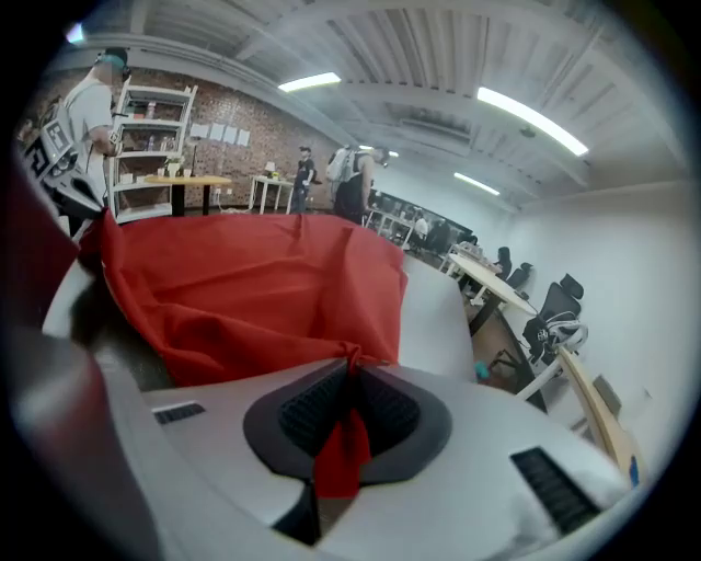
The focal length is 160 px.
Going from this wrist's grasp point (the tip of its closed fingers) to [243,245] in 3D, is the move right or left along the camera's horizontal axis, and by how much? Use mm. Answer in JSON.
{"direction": "left", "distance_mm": 214}

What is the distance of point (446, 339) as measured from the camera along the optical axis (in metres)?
0.286

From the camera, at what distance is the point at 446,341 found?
28.1cm

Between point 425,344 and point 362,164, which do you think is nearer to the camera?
point 425,344

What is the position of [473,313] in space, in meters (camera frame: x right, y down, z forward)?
(2.010, 0.629, 2.318)

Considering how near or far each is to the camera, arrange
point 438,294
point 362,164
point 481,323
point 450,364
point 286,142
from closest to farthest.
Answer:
point 450,364, point 438,294, point 481,323, point 362,164, point 286,142

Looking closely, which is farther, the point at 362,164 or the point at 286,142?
the point at 286,142

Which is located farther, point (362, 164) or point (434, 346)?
point (362, 164)

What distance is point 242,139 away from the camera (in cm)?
234.5

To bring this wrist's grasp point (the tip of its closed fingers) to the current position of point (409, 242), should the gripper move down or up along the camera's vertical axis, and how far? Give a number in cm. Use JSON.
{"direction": "up", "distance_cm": 91.5}

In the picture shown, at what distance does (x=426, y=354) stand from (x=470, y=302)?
10.682 feet

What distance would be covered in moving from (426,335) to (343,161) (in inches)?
78.04

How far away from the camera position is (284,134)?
2986 mm

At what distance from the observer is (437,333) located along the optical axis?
294 mm

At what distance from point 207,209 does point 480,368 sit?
3.505 m

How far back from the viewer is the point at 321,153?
13.948 ft

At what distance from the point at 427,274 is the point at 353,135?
5532mm

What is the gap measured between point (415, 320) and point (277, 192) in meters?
4.489

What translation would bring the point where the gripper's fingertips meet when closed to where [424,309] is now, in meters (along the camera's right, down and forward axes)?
(0.178, 0.026, 0.257)

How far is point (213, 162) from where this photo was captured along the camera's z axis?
2.145 metres

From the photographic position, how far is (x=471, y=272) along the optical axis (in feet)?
3.636

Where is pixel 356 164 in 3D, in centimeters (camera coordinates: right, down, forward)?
(6.1, -126.1, 167.7)

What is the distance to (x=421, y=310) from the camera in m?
0.356

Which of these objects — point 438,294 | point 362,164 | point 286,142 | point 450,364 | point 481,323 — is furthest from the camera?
point 286,142

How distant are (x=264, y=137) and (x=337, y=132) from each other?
2.168 m

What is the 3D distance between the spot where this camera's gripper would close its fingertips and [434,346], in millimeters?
225

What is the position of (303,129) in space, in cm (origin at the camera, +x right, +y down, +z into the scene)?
(-119.9, -370.7, 330.7)
